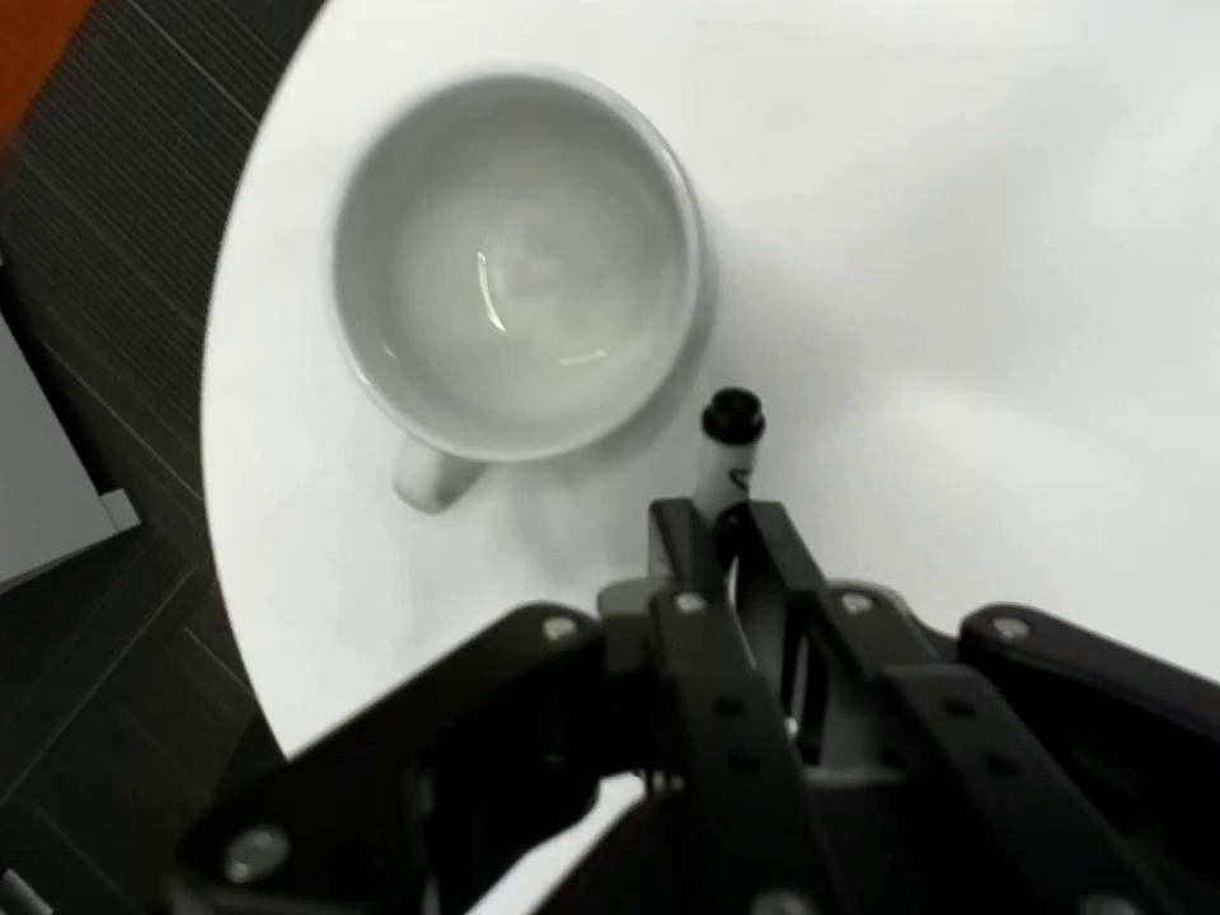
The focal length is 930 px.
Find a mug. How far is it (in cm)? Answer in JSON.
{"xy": [520, 268], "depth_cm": 34.9}
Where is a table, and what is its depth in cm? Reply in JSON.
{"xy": [998, 357], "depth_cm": 32.9}
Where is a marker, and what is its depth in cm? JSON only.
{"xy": [731, 464], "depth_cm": 15.9}
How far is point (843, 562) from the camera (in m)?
0.353
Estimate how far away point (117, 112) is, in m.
1.171
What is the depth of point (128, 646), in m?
1.340
